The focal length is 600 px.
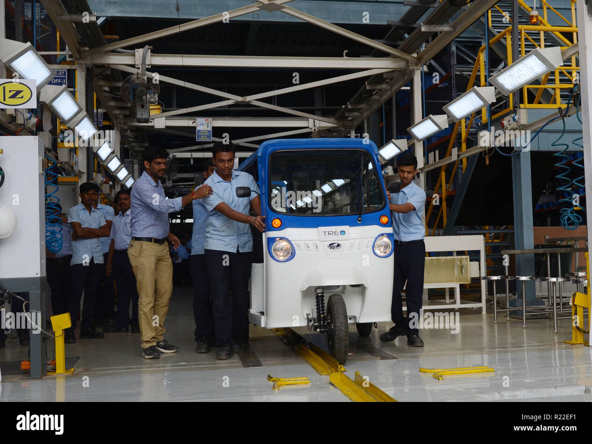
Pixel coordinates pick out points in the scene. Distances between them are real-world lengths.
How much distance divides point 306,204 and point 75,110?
3.45m

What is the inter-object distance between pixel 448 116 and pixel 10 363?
676 cm

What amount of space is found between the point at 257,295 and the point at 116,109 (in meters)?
6.90

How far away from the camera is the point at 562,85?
8575 mm

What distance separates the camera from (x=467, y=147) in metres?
12.2

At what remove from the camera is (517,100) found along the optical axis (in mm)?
8341

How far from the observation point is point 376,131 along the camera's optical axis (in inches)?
511

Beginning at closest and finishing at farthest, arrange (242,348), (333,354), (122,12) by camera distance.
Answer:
(333,354)
(242,348)
(122,12)

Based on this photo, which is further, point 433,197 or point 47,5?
point 433,197

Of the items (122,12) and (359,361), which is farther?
(122,12)

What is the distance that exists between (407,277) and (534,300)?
375cm

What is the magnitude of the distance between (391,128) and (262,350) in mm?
10048

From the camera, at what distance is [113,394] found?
4204 mm

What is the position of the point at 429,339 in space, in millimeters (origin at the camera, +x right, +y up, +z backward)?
(1456, -1281, -6577)

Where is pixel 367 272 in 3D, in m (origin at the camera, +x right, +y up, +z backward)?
(0.62, -0.44, -5.29)

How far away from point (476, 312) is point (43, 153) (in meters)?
6.67

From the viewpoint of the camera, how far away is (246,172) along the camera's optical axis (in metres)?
6.83

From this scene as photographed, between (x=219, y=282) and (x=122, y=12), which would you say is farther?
(x=122, y=12)

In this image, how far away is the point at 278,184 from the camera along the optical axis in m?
5.48

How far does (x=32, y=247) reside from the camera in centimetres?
493

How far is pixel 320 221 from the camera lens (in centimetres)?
534

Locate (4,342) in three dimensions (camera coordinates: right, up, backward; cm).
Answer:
(-331, -137, -688)

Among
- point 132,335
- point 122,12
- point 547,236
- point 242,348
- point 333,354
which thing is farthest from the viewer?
point 547,236
